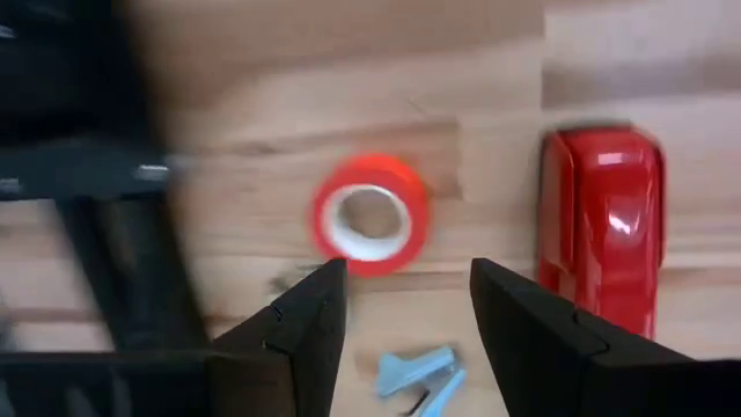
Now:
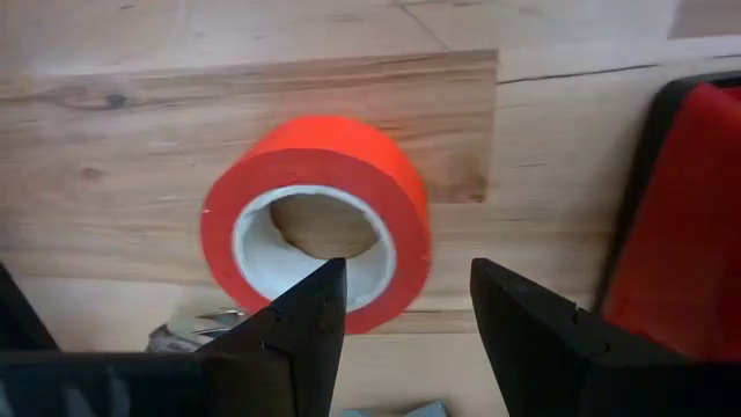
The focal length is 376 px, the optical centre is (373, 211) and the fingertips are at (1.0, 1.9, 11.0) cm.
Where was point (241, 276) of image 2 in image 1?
[329, 241]
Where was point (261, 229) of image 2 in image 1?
[340, 216]
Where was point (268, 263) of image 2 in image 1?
[345, 233]
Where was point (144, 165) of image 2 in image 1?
[279, 183]
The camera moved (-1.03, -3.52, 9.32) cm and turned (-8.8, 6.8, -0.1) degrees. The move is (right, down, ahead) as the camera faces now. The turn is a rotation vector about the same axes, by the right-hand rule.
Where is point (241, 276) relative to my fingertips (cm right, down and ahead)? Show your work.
Match in image 1: (329, 241)
Lens distortion: small
With the camera's turn undone = (329, 241) rotated by (8.8, -6.8, 0.1) degrees = (283, 183)
Disparity in y = 183 − 276 = -93 px
Pixels from centre = 183 − 211 = -28 px
Depth = (focal length × move down − pixels from centre × move ahead) ÷ disparity = (376 × (-3.52) − (-28) × 9.32) ÷ (-93) = (-1323.52 − (-260.96)) ÷ (-93) = -1062.56 ÷ (-93) = 11.4 cm
Right of the camera = (x − centre x) × depth ÷ focal length = (241 − 373) × 11.4 ÷ 376 = -4.0 cm
Down from the camera = (y − centre y) × depth ÷ focal length = (276 − 211) × 11.4 ÷ 376 = 2.0 cm
From the fingertips = (right, down, depth) − fingertips = (-4.0, 2.0, 11.4) − (1.0, 1.9, 11.0) = (-5.0, 0.1, 0.4) cm
Would the fingertips close on that exact spot? no
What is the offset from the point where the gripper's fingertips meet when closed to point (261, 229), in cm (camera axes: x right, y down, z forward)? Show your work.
Match in image 1: (340, 216)
Lens distortion: small
With the camera's turn undone = (340, 216) rotated by (8.8, -6.8, 0.1) degrees = (294, 157)
Disparity in y = 157 − 229 = -72 px
Pixels from centre = 157 − 211 = -54 px
Depth = (focal length × move down − pixels from centre × move ahead) ÷ disparity = (376 × (-3.52) − (-54) × 9.32) ÷ (-72) = (-1323.52 − (-503.28)) ÷ (-72) = -820.24 ÷ (-72) = 11.4 cm
Right of the camera = (x − centre x) × depth ÷ focal length = (261 − 373) × 11.4 ÷ 376 = -3.4 cm
Down from the camera = (y − centre y) × depth ÷ focal length = (229 − 211) × 11.4 ÷ 376 = 0.5 cm
From the fingertips = (right, down, depth) − fingertips = (-3.4, 0.5, 11.4) − (1.0, 1.9, 11.0) = (-4.4, -1.4, 0.4) cm
Would the fingertips close on that exact spot? maybe
